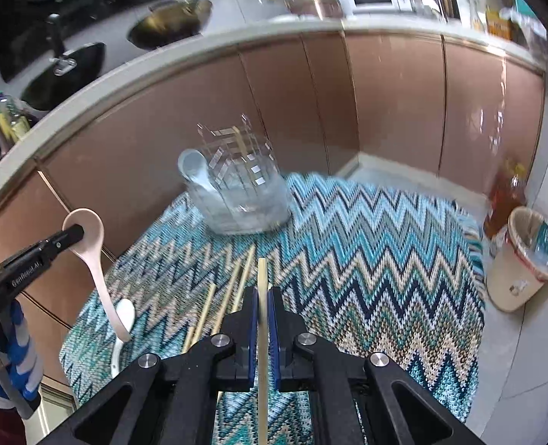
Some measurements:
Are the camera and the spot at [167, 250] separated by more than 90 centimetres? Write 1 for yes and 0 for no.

0

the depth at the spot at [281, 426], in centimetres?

16.0 centimetres

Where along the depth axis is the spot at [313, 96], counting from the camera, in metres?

0.780 metres

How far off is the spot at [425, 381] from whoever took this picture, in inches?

5.8 inches

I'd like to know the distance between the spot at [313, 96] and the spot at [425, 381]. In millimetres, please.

885 millimetres

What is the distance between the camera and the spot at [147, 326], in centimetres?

27.5 centimetres

